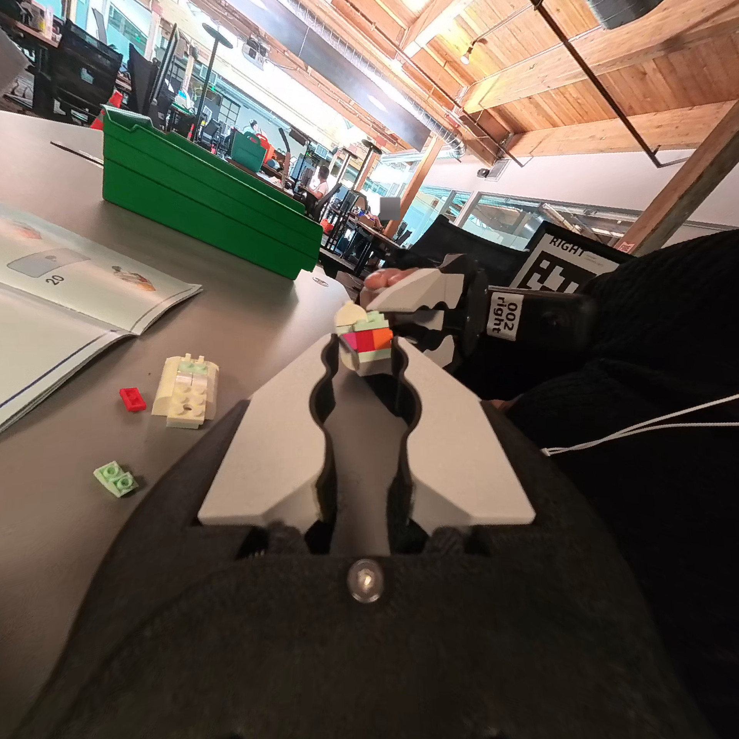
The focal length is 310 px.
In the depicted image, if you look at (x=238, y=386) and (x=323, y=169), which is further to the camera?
(x=323, y=169)

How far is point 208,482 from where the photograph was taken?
70mm

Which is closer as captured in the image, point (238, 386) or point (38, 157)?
point (238, 386)

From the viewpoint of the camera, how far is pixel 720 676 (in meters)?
0.146

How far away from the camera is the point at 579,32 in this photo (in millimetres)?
3071

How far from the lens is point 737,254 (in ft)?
0.807

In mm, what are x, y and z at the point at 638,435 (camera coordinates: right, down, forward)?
(195, 48, 225)

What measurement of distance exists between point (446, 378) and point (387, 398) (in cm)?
23.9

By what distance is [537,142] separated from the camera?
15.984 ft

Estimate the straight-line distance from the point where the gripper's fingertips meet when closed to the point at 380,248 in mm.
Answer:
4901

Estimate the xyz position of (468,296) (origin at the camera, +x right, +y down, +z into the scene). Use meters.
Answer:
(0.078, -0.057, 0.242)

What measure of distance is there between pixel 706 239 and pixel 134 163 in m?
0.615

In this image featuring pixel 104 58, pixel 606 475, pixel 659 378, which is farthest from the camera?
pixel 104 58

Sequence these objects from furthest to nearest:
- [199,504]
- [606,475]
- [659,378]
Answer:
1. [659,378]
2. [606,475]
3. [199,504]

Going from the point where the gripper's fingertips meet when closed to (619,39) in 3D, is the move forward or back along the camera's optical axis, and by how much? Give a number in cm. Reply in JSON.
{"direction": "forward", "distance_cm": 257.8}

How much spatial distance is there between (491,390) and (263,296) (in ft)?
1.107

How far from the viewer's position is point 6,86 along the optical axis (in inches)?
104.10

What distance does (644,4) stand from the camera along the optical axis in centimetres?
179.1

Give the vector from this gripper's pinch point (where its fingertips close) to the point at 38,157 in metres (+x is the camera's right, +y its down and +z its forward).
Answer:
(-0.437, -0.265, 0.258)

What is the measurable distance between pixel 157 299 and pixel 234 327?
0.065 m

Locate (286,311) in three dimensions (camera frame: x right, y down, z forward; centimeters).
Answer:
(-10.8, -7.5, 40.3)

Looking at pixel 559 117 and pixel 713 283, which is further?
pixel 559 117

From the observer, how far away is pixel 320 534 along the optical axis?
166 mm

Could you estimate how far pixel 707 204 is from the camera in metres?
2.701

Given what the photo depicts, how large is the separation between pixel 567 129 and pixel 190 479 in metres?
6.273

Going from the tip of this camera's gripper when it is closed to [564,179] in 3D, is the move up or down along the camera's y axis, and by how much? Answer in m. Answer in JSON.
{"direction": "up", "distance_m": 2.564}

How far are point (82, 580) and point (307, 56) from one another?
6.567m
